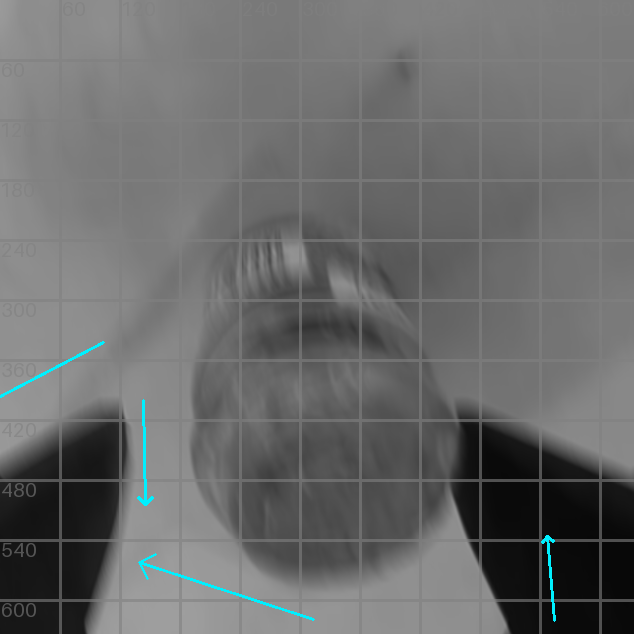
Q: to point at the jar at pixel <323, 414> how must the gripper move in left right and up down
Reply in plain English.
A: 1 millimeter right and 21 millimeters up should do it.
